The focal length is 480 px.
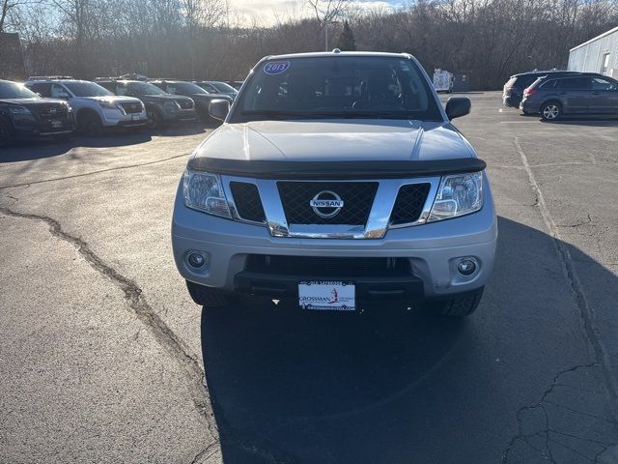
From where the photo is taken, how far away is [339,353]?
3113mm

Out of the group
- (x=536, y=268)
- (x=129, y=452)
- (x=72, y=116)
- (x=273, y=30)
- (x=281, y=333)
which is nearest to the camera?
(x=129, y=452)

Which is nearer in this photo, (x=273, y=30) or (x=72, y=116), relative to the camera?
(x=72, y=116)

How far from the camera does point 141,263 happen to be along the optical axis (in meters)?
4.53

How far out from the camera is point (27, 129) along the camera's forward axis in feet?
40.3

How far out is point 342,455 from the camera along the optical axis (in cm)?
227

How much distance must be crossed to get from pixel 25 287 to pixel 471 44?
7210cm

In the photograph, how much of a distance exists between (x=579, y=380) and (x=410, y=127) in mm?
1943

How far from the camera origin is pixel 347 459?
225 centimetres

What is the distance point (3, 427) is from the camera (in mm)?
2461

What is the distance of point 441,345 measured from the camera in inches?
126

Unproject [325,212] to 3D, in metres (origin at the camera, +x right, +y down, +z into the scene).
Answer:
(0.09, -0.11, 2.69)

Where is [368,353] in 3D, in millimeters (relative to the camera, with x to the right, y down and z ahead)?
(383, 781, 3109)

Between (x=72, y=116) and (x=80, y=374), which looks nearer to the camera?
(x=80, y=374)

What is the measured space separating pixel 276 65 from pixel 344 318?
2493 millimetres

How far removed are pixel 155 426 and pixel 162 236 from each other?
3096mm

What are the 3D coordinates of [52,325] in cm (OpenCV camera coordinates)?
(-184, 67, 346)

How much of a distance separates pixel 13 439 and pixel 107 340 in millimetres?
920

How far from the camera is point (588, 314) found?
11.7 ft

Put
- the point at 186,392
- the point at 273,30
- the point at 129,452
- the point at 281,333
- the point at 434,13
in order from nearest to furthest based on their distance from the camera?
the point at 129,452, the point at 186,392, the point at 281,333, the point at 273,30, the point at 434,13

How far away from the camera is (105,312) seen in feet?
11.9

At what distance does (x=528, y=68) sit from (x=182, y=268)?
7304 centimetres

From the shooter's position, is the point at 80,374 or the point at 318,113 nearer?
the point at 80,374
